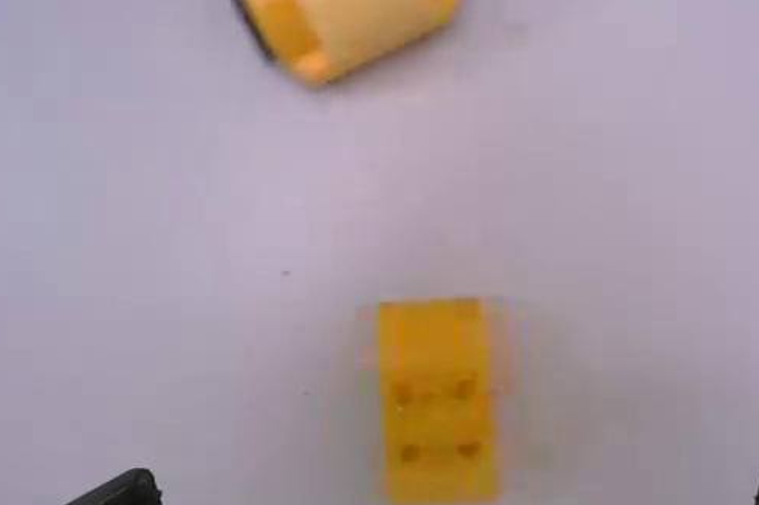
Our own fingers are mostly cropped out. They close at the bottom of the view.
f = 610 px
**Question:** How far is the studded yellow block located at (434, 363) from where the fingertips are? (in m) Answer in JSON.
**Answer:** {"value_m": 0.074}

